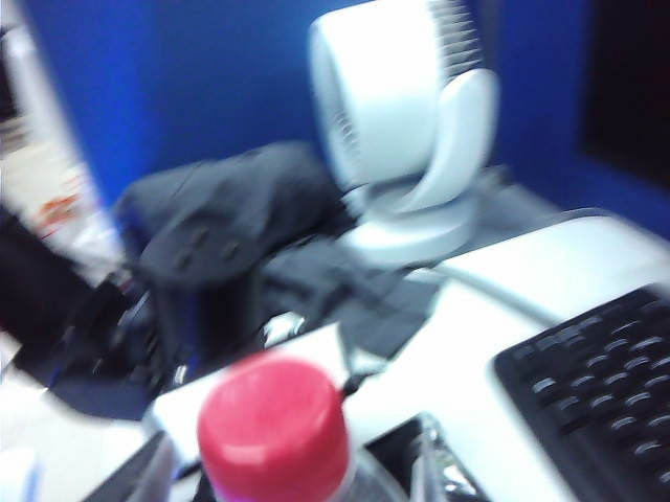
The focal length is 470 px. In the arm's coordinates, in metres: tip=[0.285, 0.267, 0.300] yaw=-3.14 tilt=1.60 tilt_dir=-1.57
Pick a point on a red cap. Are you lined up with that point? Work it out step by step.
Red cap: pixel (273, 439)
Going straight down, the gripper lands at: (299, 446)
Offset right in the picture ~ -0.005 m
Offset up in the picture ~ 0.001 m
Picture right, in the arm's axes = (cos(yaw), sin(yaw)) = (cos(-3.14), sin(-3.14)) = (-1.000, -0.002)
Picture up, in the arm's axes = (-sin(yaw), cos(yaw)) = (0.002, -1.000)
Move = offset right * picture right + offset up * picture up = -0.005 * (-1.000, -0.002) + 0.001 * (0.002, -1.000) = (0.005, -0.001) m
Target = tip + move = (0.285, 0.267) + (0.005, -0.001) = (0.290, 0.266) m
Distance to move = sqrt(0.005**2 + (-0.001)**2) = 0.005 m
Lined up (within 0.02 m)? 0.005 < 0.02, so yes
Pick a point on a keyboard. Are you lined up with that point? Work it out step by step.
Keyboard: pixel (587, 382)
Going straight down, the gripper lands at: (299, 446)
Offset right in the picture ~ 0.150 m
Offset up in the picture ~ 0.182 m
Picture right, in the arm's axes = (cos(yaw), sin(yaw)) = (cos(-3.14), sin(-3.14)) = (-1.000, -0.002)
Picture up, in the arm's axes = (-sin(yaw), cos(yaw)) = (0.002, -1.000)
Move = offset right * picture right + offset up * picture up = 0.150 * (-1.000, -0.002) + 0.182 * (0.002, -1.000) = (-0.150, -0.182) m
Target = tip + move = (0.285, 0.267) + (-0.150, -0.182) = (0.135, 0.085) m
Distance to move = sqrt((-0.150)**2 + (-0.182)**2) = 0.236 m
Lined up (within 0.02 m)? 0.236 >= 0.02, so no
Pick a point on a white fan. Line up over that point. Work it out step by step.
White fan: pixel (405, 94)
Going straight down, the gripper lands at: (299, 446)
Offset right in the picture ~ 0.060 m
Offset up in the picture ~ 0.432 m
Picture right, in the arm's axes = (cos(yaw), sin(yaw)) = (cos(-3.14), sin(-3.14)) = (-1.000, -0.002)
Picture up, in the arm's axes = (-sin(yaw), cos(yaw)) = (0.002, -1.000)
Move = offset right * picture right + offset up * picture up = 0.060 * (-1.000, -0.002) + 0.432 * (0.002, -1.000) = (-0.059, -0.432) m
Target = tip + move = (0.285, 0.267) + (-0.059, -0.432) = (0.226, -0.165) m
Distance to move = sqrt((-0.059)**2 + (-0.432)**2) = 0.436 m
Lined up before moving (within 0.02 m)? 0.436 >= 0.02, so no
